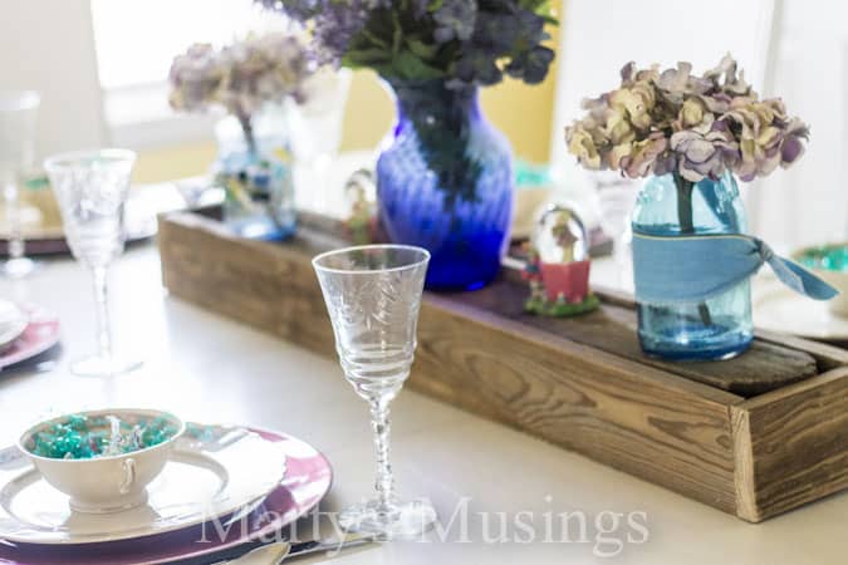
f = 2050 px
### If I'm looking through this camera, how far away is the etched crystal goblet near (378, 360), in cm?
About 131.3 centimeters

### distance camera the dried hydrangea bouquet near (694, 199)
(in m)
About 1.426 meters

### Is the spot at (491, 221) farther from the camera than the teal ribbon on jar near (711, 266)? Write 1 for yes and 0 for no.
1

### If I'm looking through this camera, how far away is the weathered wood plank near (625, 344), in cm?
About 149.9 centimeters

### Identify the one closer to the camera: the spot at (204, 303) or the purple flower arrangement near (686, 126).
The purple flower arrangement near (686, 126)

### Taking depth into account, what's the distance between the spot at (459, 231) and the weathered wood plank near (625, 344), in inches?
About 9.3 inches

